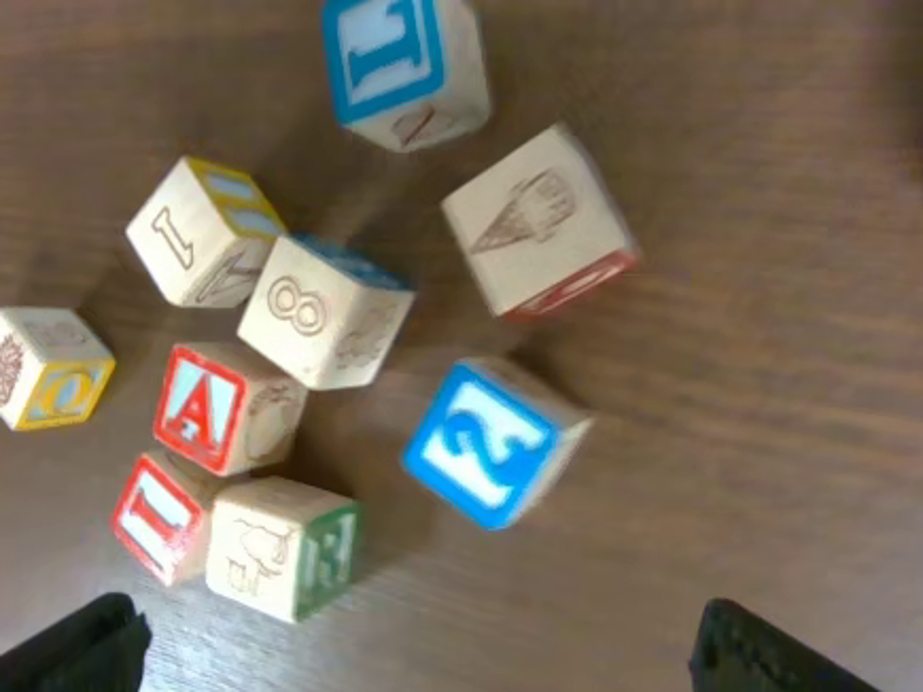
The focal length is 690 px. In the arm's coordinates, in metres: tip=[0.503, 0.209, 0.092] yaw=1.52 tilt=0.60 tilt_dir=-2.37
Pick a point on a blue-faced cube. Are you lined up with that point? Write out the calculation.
Blue-faced cube: at (497, 442)
Where the gripper would land if lowered straight down: (583, 499)
Gap right in the image ~ -0.013 m
Gap up in the image ~ 0.017 m
Image right, in the arm's axes = (cos(yaw), sin(yaw)) = (cos(1.52), sin(1.52)) = (0.051, 0.999)
Image up, in the arm's axes = (-sin(yaw), cos(yaw)) = (-0.999, 0.051)
Move = gap right * image right + gap up * image up = -0.013 * (0.051, 0.999) + 0.017 * (-0.999, 0.051) = (-0.018, -0.012) m
Target = tip + move = (0.503, 0.209) + (-0.018, -0.012) = (0.485, 0.197) m
Distance to move = sqrt((-0.018)**2 + (-0.012)**2) = 0.022 m
Lined up (within 0.02 m)? 0.022 >= 0.02, so no
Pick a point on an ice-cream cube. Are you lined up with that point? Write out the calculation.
Ice-cream cube: at (542, 219)
Where the gripper would land if lowered straight down: (583, 499)
Gap right in the image ~ -0.003 m
Gap up in the image ~ 0.069 m
Image right, in the arm's axes = (cos(yaw), sin(yaw)) = (cos(1.52), sin(1.52)) = (0.051, 0.999)
Image up, in the arm's axes = (-sin(yaw), cos(yaw)) = (-0.999, 0.051)
Move = gap right * image right + gap up * image up = -0.003 * (0.051, 0.999) + 0.069 * (-0.999, 0.051) = (-0.069, 0.001) m
Target = tip + move = (0.503, 0.209) + (-0.069, 0.001) = (0.434, 0.210) m
Distance to move = sqrt((-0.069)**2 + 0.001**2) = 0.069 m
Lined up (within 0.02 m)? 0.069 >= 0.02, so no
